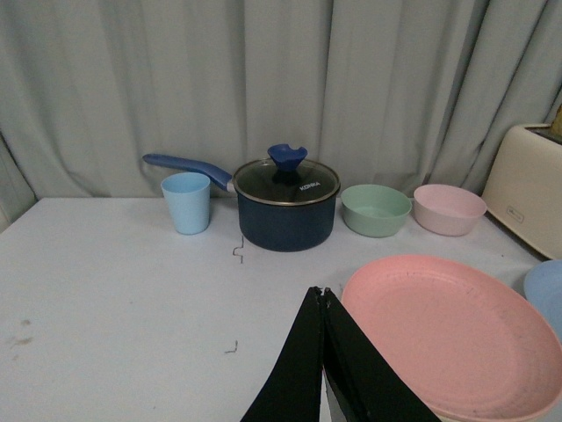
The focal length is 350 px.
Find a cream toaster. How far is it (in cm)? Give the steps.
Position in the image: (522, 195)
Edge pixels: (522, 125), (522, 238)
Span in the image = 238 − 125 = 113 px
Physical span ≈ 19.0 cm
Distance = focal length × physical span / span in the image = 350 × 19.0 / 113 = 58.8 cm
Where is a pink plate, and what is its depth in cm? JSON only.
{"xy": [467, 343], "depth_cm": 38.6}
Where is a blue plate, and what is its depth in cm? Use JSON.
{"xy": [543, 280], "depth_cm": 47.3}
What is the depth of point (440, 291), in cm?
45.7
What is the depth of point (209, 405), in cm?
33.4
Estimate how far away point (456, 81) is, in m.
0.58
